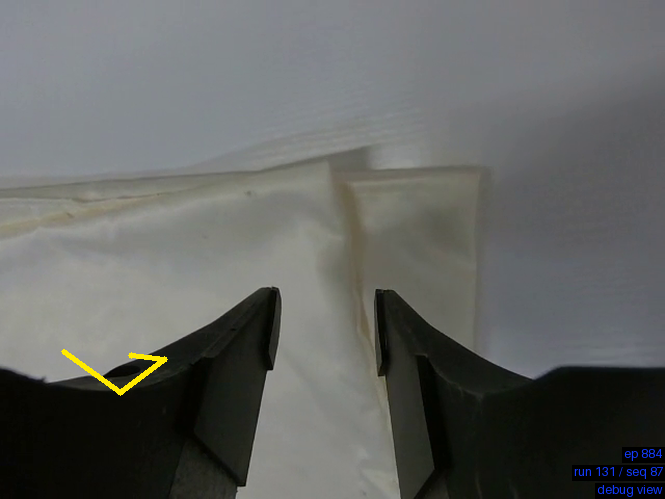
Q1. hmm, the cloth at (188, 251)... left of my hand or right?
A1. Left

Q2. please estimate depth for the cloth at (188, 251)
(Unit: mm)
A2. 222mm

